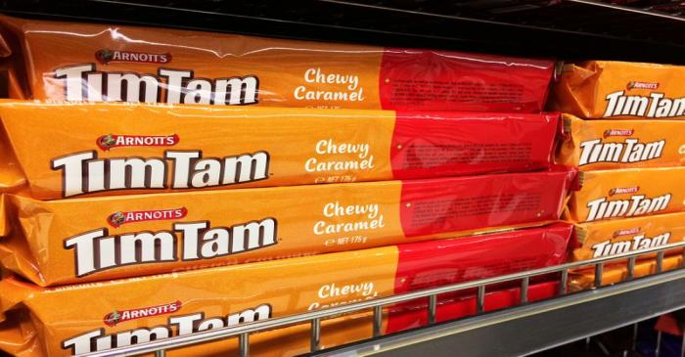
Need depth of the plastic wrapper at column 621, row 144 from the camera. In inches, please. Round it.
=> Approximately 22 inches
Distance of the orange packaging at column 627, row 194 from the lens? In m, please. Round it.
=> Approximately 0.57 metres
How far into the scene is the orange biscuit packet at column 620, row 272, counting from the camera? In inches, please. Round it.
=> Approximately 23 inches
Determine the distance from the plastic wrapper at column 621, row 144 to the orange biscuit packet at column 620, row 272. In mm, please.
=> Approximately 101 millimetres
